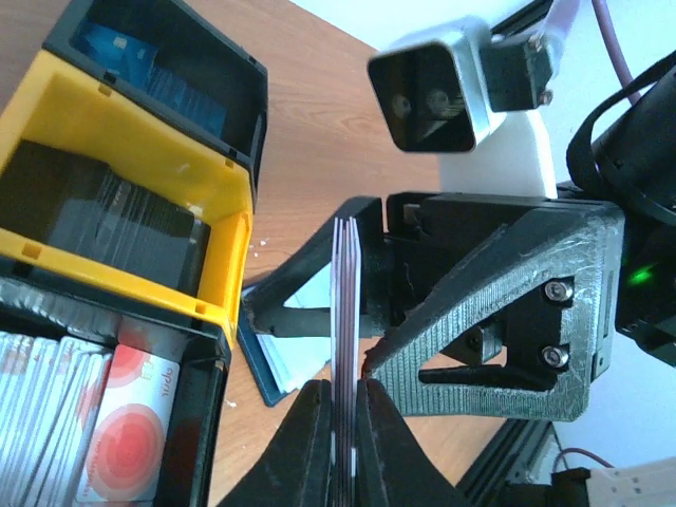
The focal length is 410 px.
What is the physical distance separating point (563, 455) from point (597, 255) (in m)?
0.87

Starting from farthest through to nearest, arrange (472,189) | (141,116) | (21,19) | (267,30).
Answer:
(267,30) > (21,19) > (141,116) > (472,189)

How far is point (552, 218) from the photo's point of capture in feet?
0.40

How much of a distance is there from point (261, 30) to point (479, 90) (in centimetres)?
46.9

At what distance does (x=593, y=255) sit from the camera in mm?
117

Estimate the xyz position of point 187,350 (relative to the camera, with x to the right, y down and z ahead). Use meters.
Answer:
(-0.096, 0.062, 0.269)

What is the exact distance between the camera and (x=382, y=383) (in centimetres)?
10.2

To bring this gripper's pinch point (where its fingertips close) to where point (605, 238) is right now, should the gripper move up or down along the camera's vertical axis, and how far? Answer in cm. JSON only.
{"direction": "up", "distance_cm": 4.0}

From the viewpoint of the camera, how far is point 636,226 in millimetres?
192

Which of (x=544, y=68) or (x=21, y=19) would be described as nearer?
(x=544, y=68)

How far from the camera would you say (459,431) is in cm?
57.0

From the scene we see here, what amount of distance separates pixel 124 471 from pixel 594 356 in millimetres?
256

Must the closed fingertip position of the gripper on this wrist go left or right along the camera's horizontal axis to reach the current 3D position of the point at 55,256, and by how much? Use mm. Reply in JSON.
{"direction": "left", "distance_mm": 136}

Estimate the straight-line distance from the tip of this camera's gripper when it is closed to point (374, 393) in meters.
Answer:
0.01

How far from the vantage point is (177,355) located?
28.2 cm

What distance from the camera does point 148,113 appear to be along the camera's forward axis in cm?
26.5

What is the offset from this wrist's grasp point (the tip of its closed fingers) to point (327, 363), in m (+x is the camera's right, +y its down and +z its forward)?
(-0.008, 0.071, 0.308)

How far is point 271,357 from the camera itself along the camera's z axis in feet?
1.17

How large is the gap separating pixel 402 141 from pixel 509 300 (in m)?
0.08

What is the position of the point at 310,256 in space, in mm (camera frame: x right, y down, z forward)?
(-10, 1, 162)

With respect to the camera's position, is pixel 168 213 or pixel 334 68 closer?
pixel 168 213

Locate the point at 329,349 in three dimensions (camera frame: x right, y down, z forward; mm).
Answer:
(-5, 93, 406)

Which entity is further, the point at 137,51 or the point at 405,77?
the point at 137,51

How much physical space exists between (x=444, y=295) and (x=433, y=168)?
0.73 meters

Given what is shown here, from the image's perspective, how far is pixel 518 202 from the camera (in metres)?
0.14

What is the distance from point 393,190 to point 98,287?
0.50 metres

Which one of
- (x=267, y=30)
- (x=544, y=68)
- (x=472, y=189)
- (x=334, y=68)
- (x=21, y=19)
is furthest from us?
(x=334, y=68)
